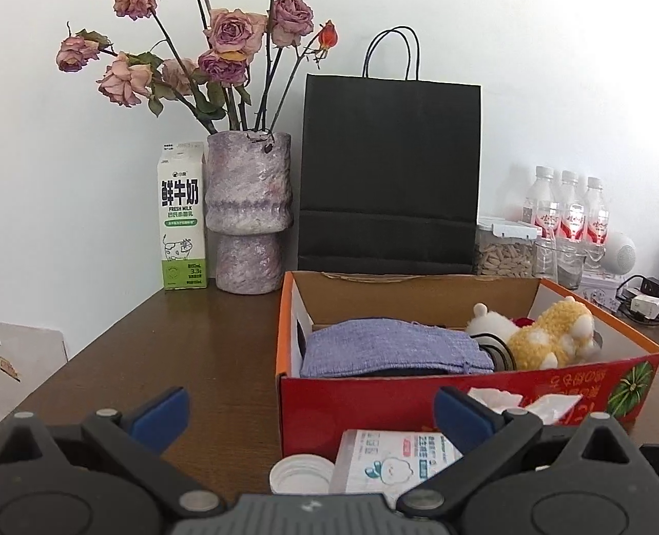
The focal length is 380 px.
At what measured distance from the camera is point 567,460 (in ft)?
0.206

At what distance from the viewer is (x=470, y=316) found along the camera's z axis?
1.489ft

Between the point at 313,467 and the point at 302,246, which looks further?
the point at 302,246

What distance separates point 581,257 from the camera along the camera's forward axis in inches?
19.33

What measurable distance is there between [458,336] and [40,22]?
40.62 inches

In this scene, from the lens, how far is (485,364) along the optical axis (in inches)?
10.09

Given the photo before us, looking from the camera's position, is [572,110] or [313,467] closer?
[313,467]

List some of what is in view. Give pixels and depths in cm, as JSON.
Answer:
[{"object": "black paper bag", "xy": [388, 176], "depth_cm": 52.3}, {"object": "purple cloth", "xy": [388, 346], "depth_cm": 27.2}, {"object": "milk carton", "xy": [181, 217], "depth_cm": 55.8}, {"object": "yellow-and-white plush toy", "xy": [551, 330], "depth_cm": 29.0}, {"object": "red cardboard box", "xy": [367, 397], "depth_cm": 21.2}, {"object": "wipes pack", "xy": [393, 464], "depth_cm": 17.7}]

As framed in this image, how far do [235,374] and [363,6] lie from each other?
24.33 inches

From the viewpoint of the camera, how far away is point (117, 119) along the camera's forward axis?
0.616 m

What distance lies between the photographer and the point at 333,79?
502 millimetres

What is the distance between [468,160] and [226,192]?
34.5 cm

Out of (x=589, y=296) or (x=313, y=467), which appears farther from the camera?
(x=589, y=296)

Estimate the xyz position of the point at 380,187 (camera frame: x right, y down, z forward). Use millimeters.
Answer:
(71, -113, 528)

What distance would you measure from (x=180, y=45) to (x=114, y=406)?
24.37 inches

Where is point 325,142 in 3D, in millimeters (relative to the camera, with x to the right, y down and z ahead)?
(-4, -174, 516)

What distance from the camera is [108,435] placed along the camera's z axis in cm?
7.3

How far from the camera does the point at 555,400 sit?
0.626 ft
